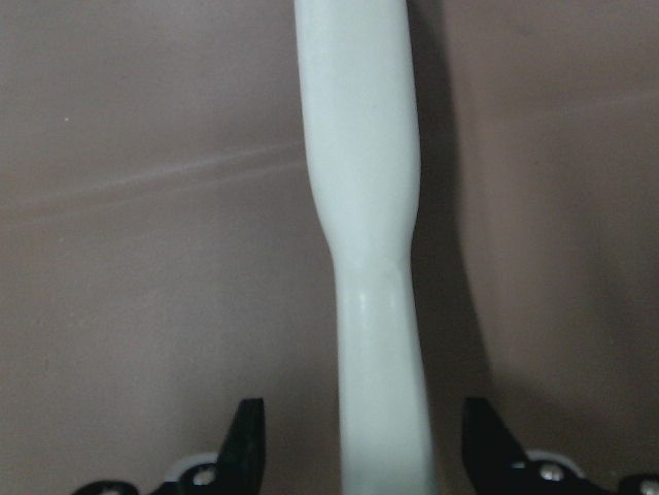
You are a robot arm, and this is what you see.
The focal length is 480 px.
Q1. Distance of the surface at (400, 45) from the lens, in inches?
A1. 6.4 inches

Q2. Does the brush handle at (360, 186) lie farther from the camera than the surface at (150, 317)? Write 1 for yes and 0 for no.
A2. 0

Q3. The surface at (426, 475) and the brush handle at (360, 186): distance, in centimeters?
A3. 8.6 centimeters

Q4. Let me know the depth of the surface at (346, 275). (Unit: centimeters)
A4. 14.6 centimeters

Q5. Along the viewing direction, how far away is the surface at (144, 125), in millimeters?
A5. 235 millimeters

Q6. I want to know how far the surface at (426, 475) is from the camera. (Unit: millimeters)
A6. 129 millimeters

